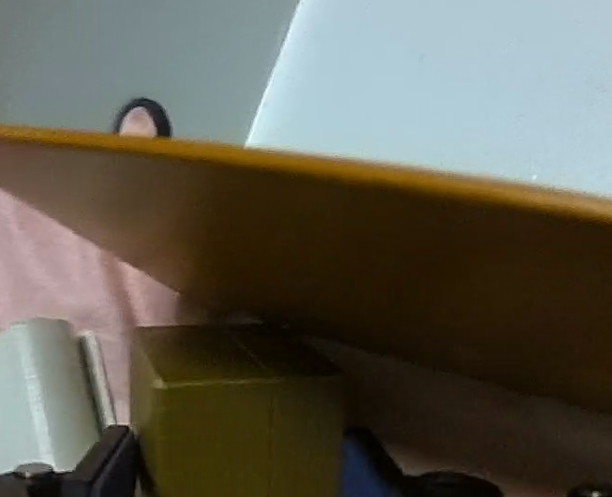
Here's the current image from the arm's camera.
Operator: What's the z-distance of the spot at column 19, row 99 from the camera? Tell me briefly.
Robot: Depth: 14.3 cm.
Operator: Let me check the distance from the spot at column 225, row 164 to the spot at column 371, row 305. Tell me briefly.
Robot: 5.8 cm or so.
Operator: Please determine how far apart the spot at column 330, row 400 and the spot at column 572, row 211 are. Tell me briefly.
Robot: Roughly 7.9 cm.
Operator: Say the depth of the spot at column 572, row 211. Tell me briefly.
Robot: Estimated at 6.6 cm.
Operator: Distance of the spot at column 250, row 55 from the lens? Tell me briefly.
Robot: Roughly 22.3 cm from the viewpoint.
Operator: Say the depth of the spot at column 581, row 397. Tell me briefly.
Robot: Depth: 15.1 cm.
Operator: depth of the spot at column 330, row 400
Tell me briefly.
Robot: Estimated at 13.4 cm.
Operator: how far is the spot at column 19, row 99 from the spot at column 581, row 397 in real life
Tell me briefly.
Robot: 14.4 cm
